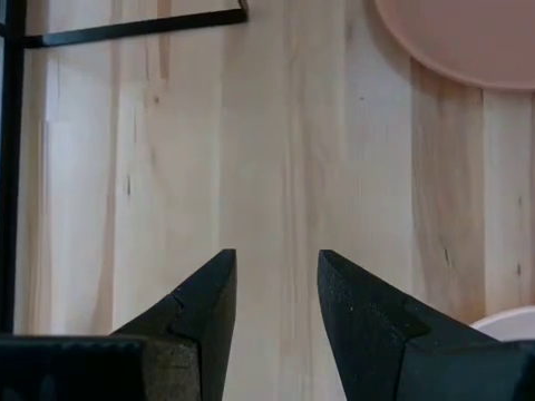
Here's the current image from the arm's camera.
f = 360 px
* **fingertip distance (the terracotta plate at 499,43) (centimeters):** 23
